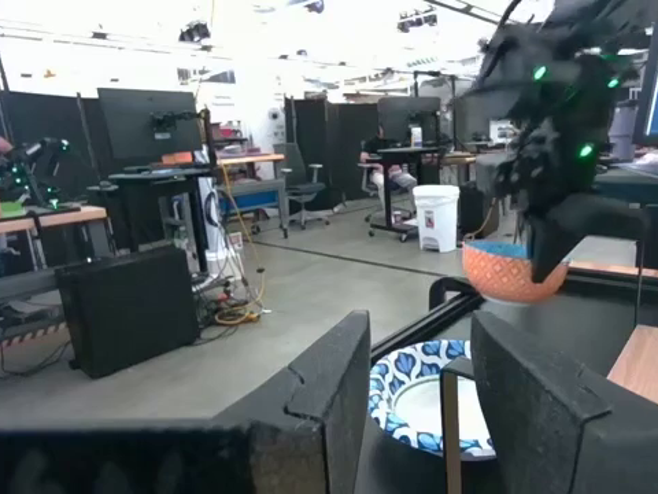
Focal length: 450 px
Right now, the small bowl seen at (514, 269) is 370 millimetres from the gripper tips.
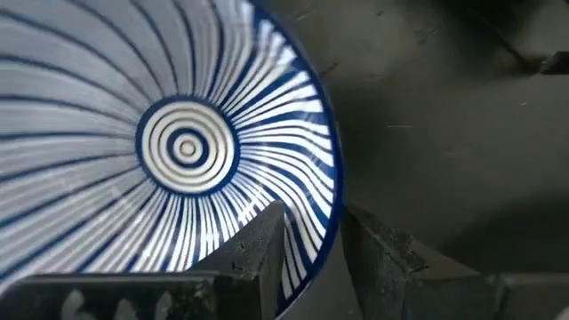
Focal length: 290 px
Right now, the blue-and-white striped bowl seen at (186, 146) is 63 millimetres from the gripper tips.
